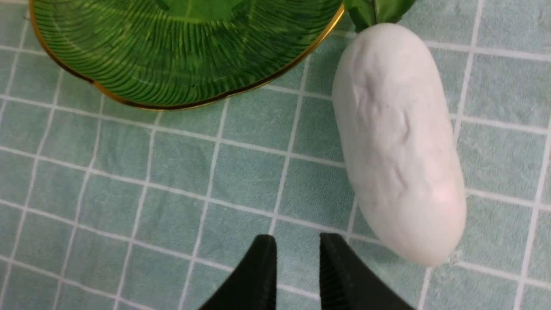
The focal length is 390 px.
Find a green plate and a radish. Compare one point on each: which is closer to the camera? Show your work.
Green plate: at (171, 54), depth: about 27.8 cm
Radish: at (389, 98), depth: about 18.8 cm
Compare the depths: 18.8 < 27.8
Closer: radish
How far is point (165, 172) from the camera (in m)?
0.270
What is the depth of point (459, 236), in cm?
19.1
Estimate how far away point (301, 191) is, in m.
0.247
